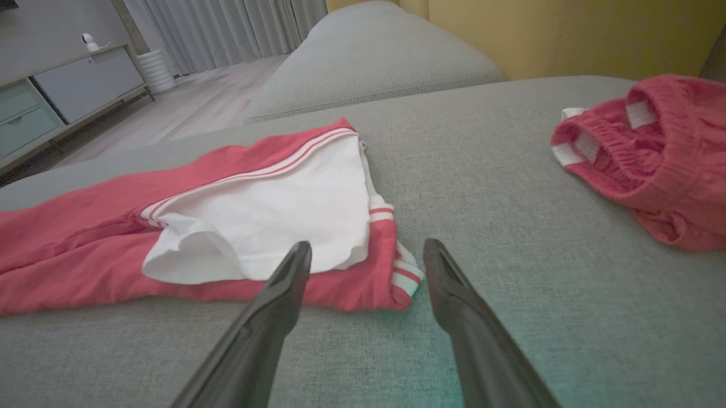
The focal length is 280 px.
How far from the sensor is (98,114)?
2034mm

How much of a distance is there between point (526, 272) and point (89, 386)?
9.12 inches

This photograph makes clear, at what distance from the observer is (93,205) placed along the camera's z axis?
213mm

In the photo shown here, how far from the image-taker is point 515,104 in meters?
0.288

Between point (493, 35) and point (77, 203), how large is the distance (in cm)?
78.1

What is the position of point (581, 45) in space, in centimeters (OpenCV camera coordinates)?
(35.6, -29.5, 43.7)

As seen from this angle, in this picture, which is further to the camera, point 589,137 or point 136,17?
point 136,17

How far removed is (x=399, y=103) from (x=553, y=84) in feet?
0.616

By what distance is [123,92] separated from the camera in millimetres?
2248

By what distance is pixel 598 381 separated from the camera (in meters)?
0.107

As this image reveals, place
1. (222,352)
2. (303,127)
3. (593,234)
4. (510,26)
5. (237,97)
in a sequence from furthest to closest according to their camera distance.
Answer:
(237,97) → (510,26) → (303,127) → (593,234) → (222,352)

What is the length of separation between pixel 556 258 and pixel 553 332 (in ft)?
0.139

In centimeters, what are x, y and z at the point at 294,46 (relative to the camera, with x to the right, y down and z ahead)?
(-80.3, -209.2, 320.5)

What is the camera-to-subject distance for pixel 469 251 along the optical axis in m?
0.155

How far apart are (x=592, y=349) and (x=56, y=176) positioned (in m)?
0.589

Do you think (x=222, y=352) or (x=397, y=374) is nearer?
(x=222, y=352)

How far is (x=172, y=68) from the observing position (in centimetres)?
332.2

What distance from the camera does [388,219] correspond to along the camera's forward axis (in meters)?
0.151

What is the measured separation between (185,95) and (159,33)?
1.404 m

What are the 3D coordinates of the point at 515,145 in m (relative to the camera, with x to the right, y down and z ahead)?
(0.122, -0.065, 0.221)

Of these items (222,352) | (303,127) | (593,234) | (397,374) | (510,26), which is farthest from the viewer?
(510,26)

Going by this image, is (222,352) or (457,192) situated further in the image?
(457,192)

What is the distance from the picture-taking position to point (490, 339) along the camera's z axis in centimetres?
6.8
